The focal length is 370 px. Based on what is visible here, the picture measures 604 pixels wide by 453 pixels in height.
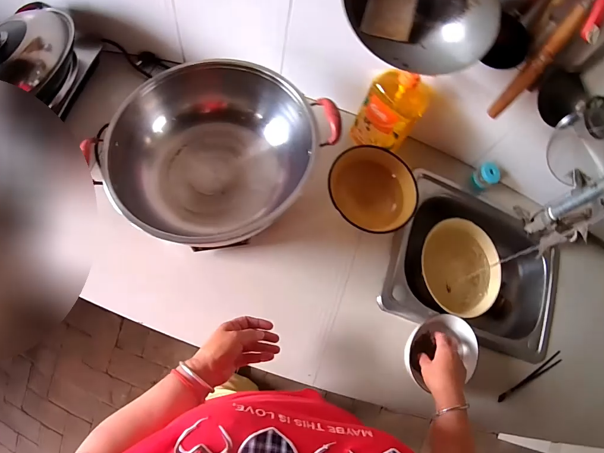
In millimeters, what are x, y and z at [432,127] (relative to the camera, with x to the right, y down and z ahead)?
(294, -231, 776)

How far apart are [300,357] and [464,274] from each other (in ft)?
1.48

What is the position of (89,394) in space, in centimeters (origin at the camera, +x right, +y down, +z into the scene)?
(-85.8, 64.9, 117.0)

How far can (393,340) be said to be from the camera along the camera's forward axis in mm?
672

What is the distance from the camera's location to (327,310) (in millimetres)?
683

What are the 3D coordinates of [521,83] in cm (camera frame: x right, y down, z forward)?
(33.4, -22.9, 45.8)

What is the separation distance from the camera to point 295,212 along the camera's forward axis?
2.395 ft

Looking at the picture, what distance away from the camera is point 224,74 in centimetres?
56.0

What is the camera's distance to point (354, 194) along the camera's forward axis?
744 millimetres

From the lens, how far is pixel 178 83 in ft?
1.86

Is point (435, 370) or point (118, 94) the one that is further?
point (118, 94)

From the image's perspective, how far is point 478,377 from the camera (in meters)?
0.72

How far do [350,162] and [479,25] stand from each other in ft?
1.33

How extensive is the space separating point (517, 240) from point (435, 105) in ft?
1.28

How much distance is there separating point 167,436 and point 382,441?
185mm

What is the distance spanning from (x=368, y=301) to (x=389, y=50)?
0.46 meters

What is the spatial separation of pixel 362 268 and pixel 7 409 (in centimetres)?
162.6

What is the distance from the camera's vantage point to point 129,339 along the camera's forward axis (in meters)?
1.25

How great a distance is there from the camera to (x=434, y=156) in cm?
82.9
